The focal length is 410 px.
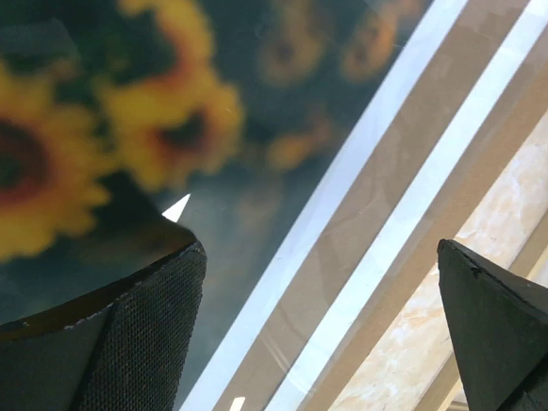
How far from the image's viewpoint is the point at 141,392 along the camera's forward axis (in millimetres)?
104

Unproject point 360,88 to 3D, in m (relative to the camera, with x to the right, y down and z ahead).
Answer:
(0.036, -0.048, 0.163)

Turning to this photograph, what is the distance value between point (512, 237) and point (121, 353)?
293mm

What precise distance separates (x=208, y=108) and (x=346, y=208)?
0.08 m

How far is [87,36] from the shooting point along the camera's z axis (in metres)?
0.11

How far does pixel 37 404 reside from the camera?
0.07 m

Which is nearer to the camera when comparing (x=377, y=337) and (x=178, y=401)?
(x=178, y=401)

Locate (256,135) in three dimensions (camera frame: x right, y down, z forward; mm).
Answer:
(-6, -25, 148)

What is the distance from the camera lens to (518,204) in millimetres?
277

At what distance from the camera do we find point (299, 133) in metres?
0.16

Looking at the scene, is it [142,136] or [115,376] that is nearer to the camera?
[115,376]

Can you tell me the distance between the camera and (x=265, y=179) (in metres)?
0.16

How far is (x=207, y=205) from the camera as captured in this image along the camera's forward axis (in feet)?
0.49

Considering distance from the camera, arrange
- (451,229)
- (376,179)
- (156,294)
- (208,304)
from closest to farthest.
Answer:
(156,294)
(208,304)
(376,179)
(451,229)

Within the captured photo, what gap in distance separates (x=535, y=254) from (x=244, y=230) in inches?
10.43

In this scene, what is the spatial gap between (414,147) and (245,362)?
5.15 inches

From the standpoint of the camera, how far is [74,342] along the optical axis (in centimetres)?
7.6

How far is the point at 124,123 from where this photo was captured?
0.12m

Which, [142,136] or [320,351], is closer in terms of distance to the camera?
[142,136]

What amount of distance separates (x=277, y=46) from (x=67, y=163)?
7.5cm

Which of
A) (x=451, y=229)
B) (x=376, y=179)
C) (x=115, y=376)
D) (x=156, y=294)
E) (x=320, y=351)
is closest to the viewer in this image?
(x=115, y=376)

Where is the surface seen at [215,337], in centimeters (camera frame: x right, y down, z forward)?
(-2.4, 5.6, 17.8)
